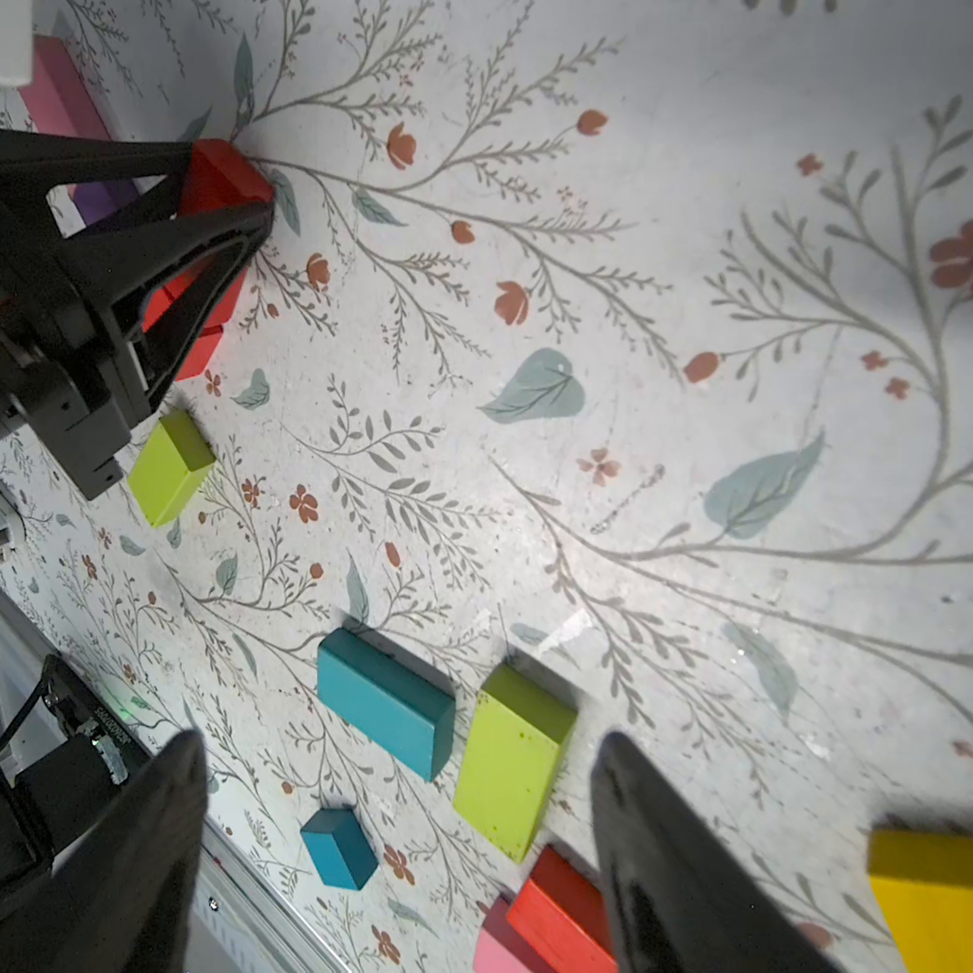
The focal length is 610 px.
to reach the long red block located at x=556, y=914 the gripper should move how much each direction in its frame
1: 2 in to the left, 6 in up, 2 in forward
2: 2 in to the left, 6 in down, 2 in forward
3: 2 in to the right, 6 in up, 2 in forward
4: 2 in to the right, 6 in down, 2 in forward
4
